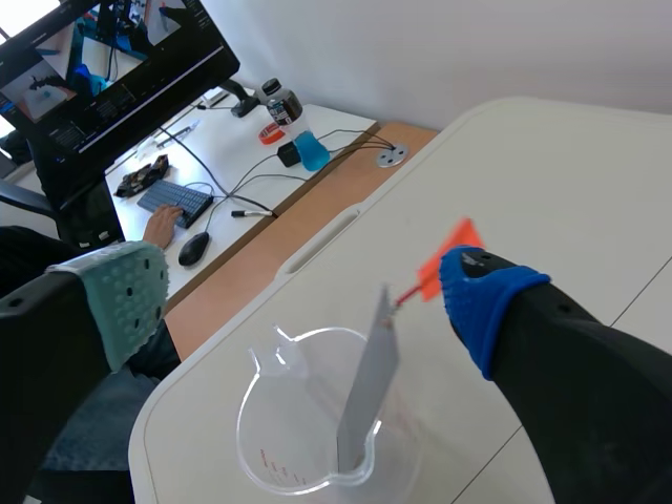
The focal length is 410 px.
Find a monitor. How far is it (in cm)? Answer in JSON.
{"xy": [95, 76], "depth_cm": 111.5}
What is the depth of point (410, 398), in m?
0.298
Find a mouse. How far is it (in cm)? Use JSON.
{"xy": [194, 247], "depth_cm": 97.5}
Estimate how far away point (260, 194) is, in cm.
103.6
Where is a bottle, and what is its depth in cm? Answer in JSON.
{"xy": [286, 109], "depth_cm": 89.2}
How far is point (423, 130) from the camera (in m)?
0.924
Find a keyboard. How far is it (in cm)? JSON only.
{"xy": [162, 193], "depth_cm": 130.8}
